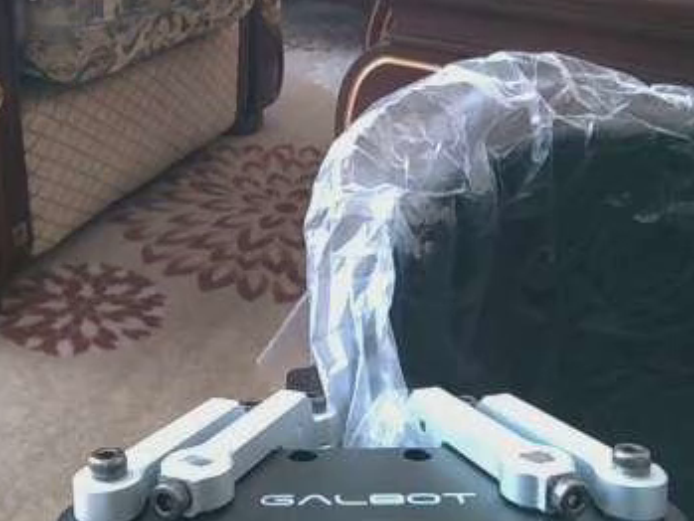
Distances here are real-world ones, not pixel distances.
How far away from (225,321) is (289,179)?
475 mm

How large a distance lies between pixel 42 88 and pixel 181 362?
15.36 inches

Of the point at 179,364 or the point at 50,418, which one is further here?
the point at 179,364

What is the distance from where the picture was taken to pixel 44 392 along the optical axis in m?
0.897

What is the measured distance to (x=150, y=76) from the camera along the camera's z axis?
3.924 ft

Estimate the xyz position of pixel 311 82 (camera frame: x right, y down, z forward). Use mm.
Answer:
(-94, -460, 2003)

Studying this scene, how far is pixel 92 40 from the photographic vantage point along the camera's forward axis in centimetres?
95.8

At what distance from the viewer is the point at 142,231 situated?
4.083 feet

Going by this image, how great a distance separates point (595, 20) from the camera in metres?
0.646

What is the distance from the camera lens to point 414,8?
701 millimetres

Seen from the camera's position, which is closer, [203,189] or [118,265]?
[118,265]

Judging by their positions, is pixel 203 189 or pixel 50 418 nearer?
pixel 50 418

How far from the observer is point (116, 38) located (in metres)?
0.992

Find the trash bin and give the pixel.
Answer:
[657,311]

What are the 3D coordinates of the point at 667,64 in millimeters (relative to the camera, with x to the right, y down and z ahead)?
(266, -164, 659)

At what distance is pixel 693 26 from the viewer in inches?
24.35

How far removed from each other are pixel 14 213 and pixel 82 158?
0.154m

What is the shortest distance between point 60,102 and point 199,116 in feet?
1.363
